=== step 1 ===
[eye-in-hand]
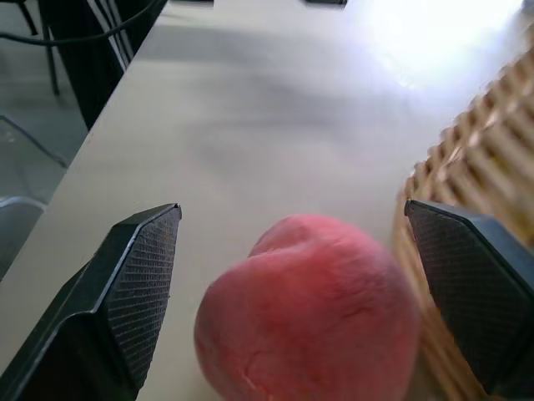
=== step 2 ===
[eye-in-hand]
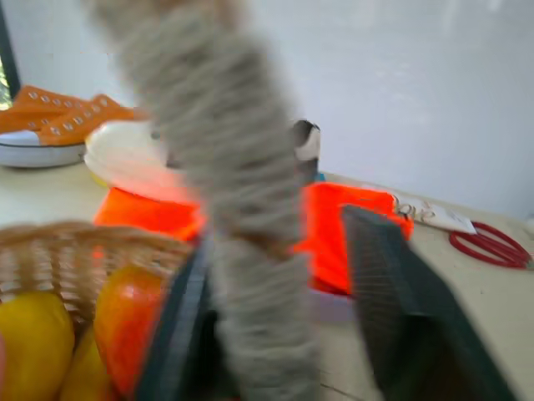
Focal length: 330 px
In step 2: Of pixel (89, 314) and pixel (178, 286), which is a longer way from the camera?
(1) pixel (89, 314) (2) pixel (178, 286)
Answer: 1
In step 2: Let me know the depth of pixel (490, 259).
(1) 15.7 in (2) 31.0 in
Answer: 1
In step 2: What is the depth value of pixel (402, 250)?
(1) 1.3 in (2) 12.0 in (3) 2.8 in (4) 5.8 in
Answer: 3
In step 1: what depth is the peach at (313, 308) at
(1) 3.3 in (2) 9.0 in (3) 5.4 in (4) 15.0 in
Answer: 1
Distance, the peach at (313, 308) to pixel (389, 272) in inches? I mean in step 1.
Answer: 1.0 in.
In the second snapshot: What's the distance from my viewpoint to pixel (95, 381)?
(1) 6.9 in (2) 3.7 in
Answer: 1
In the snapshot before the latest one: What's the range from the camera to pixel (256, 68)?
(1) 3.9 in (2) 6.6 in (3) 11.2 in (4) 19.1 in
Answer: 3
